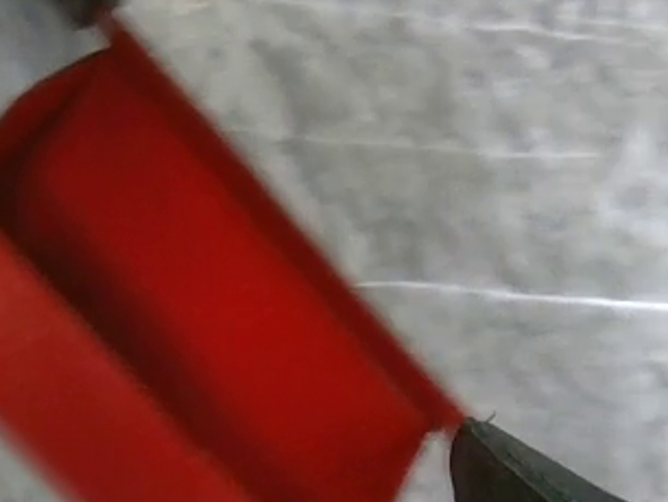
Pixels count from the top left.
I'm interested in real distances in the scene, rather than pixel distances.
(1) How far is it from pixel (518, 260) over to pixel (551, 230)?
Solution: 1.3 cm or so.
(2) For this image, determine the depth of pixel (551, 230).
Solution: It's 26.1 cm away.
(3) I'd like the distance from the camera to pixel (518, 260).
Solution: Depth: 25.9 cm.
